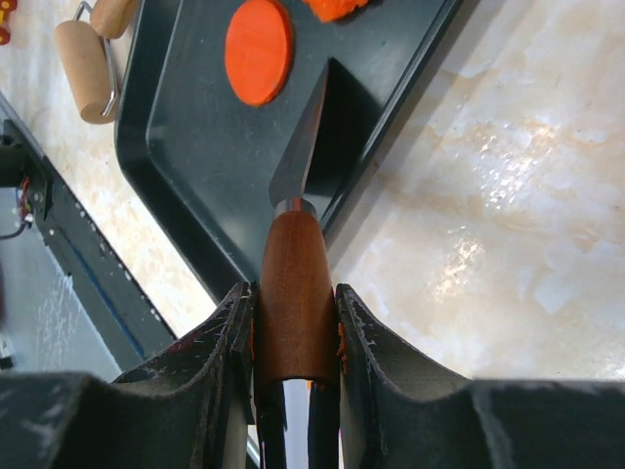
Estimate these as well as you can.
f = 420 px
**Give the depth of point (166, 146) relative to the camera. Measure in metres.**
0.367 m

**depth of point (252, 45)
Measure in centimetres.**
27.4 cm

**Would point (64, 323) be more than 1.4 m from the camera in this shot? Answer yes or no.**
No

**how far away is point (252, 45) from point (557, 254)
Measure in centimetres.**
21.6 cm

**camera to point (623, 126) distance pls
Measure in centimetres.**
15.7 cm

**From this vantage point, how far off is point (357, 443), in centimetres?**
7.4 cm

